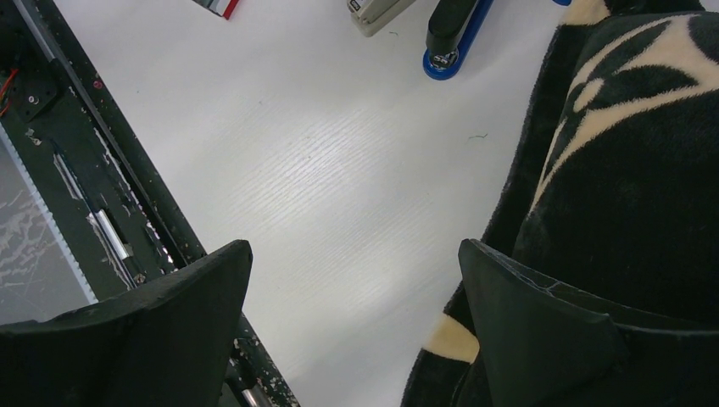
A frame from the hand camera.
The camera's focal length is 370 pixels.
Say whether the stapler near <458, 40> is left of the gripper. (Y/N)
N
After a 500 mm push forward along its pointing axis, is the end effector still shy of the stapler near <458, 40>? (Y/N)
N
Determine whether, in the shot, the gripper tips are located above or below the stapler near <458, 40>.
below
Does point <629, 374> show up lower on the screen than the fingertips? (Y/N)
Y
